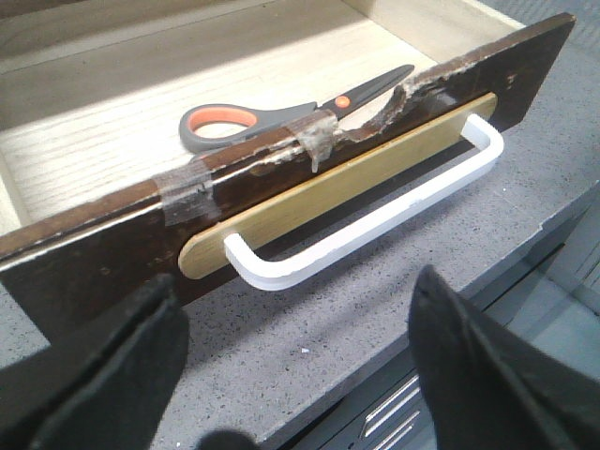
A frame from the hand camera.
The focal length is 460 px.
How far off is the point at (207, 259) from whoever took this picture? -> 19.5 cm.
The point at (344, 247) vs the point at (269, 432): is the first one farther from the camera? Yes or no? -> No.
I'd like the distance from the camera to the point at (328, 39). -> 37.4 cm.
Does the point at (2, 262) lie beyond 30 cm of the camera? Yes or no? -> No.
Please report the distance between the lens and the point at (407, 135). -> 23.0 cm.
